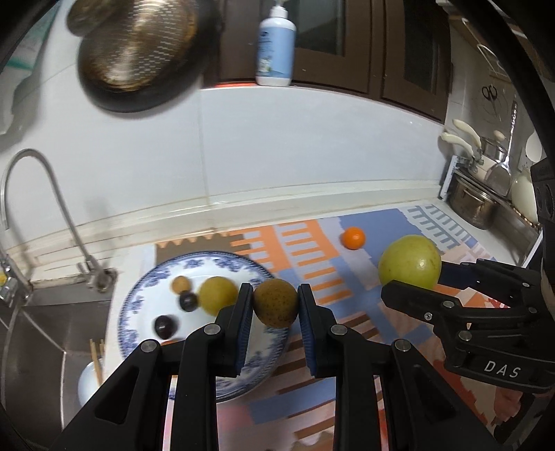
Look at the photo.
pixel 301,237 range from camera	0.37 m
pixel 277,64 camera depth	0.26 m
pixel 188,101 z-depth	0.25 m
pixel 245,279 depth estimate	0.28 m
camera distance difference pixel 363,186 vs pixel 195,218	0.09 m
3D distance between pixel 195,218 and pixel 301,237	0.19 m
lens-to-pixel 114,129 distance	0.23 m
